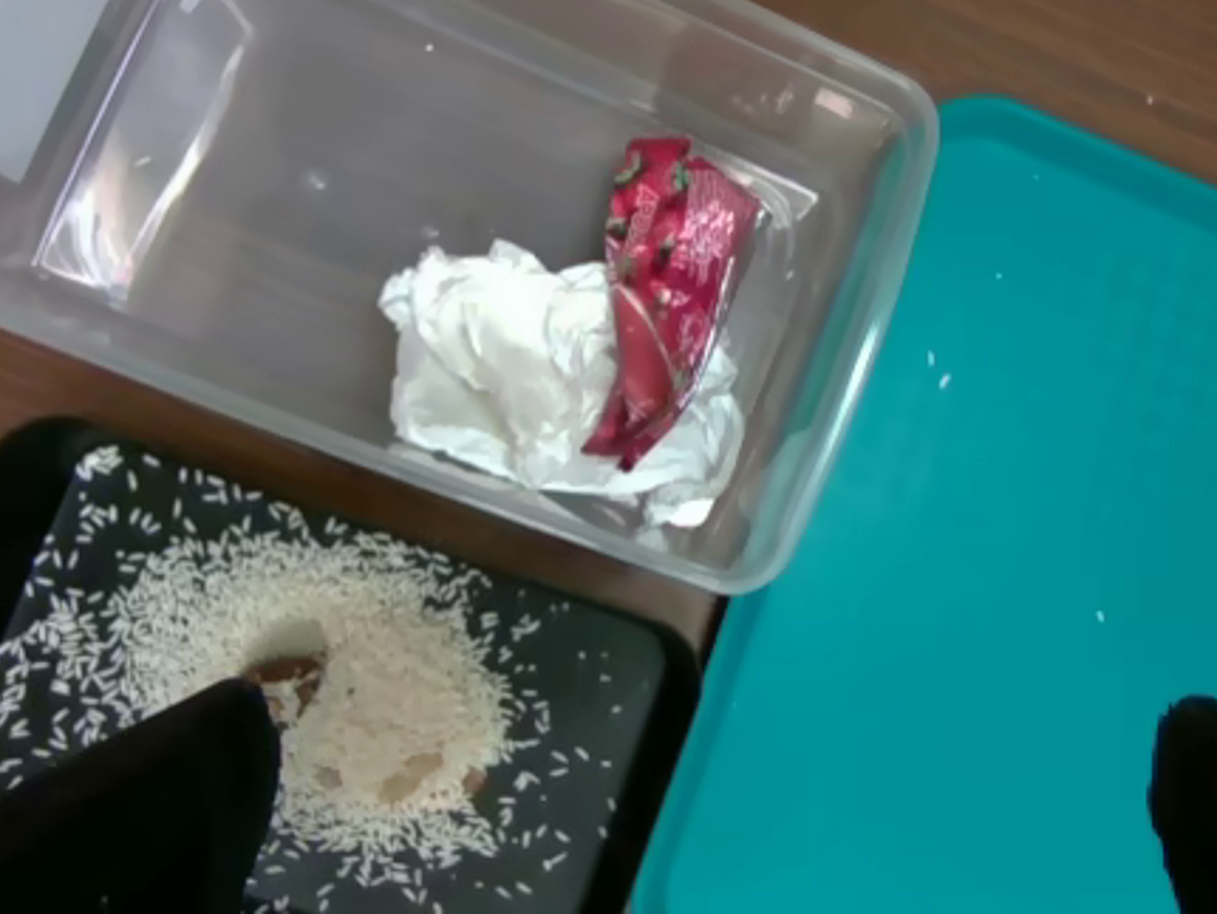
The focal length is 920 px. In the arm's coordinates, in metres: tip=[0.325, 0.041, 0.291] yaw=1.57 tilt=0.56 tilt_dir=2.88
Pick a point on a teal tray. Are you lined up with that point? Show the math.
Teal tray: pixel (1122, 522)
Spot straight below the gripper: (610, 557)
Error right in the image ≈ 0.234 m
Error up in the image ≈ 0.010 m
Image right, in the arm's axes = (cos(yaw), sin(yaw)) = (cos(1.57), sin(1.57)) = (0.001, 1.000)
Image up, in the arm's axes = (-sin(yaw), cos(yaw)) = (-1.000, 0.001)
Move = error right * image right + error up * image up = 0.234 * (0.001, 1.000) + 0.010 * (-1.000, 0.001) = (-0.010, 0.234) m
Goal = tip + move = (0.325, 0.041) + (-0.010, 0.234) = (0.315, 0.275) m
Distance to move = sqrt((-0.010)^2 + 0.234^2) = 0.234 m
Lined up (within 0.02 m)? 0.234 >= 0.02, so no
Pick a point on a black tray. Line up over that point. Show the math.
Black tray: pixel (607, 657)
Spot straight below the gripper: (610, 557)
Error right in the image ≈ 0.002 m
Error up in the image ≈ -0.047 m
Image right, in the arm's axes = (cos(yaw), sin(yaw)) = (cos(1.57), sin(1.57)) = (0.001, 1.000)
Image up, in the arm's axes = (-sin(yaw), cos(yaw)) = (-1.000, 0.001)
Move = error right * image right + error up * image up = 0.002 * (0.001, 1.000) + (-0.047) * (-1.000, 0.001) = (0.047, 0.002) m
Goal = tip + move = (0.325, 0.041) + (0.047, 0.002) = (0.372, 0.043) m
Distance to move = sqrt(0.047^2 + 0.002^2) = 0.047 m
Already lined up (within 0.02 m)? 0.047 >= 0.02, so no
